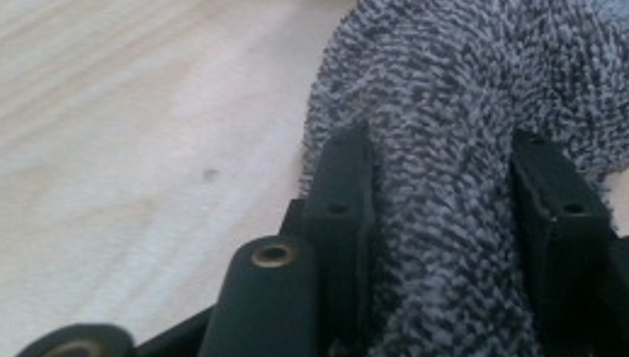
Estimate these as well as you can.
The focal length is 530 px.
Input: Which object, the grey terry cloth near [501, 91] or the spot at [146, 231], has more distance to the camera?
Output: the spot at [146, 231]
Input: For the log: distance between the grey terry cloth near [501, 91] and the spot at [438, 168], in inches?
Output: 0.7 inches
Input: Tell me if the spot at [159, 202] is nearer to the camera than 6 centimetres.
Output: no
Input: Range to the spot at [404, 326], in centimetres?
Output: 6.7 centimetres
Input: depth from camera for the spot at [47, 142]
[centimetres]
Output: 12.7 centimetres
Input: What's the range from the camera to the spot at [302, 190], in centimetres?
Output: 12.9 centimetres
